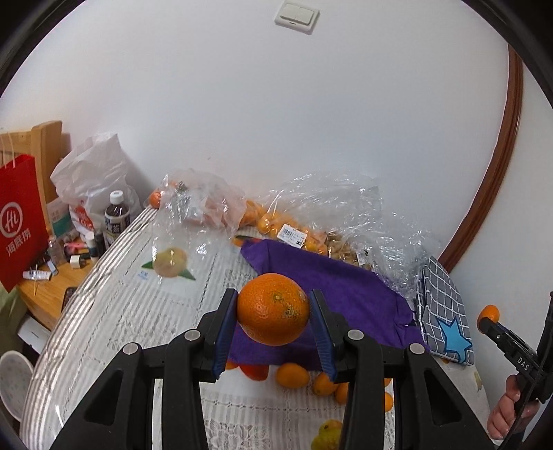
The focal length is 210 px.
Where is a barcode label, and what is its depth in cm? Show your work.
Position in the image: (289, 235)
Edges: (280, 230), (304, 242)
Apparent size = sqrt((304 - 280)^2 + (242 - 230)^2) = 27 px
True size ≈ 5.8 cm
Depth = focal length * true size / apparent size = 210 * 5.8 / 27 = 45.1 cm
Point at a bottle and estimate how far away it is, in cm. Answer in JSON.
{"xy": [118, 217], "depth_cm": 34.4}
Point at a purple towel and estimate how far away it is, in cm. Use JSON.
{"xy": [354, 293], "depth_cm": 40.2}
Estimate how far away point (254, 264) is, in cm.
32.9
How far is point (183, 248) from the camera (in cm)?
32.9
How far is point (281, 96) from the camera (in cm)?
40.0
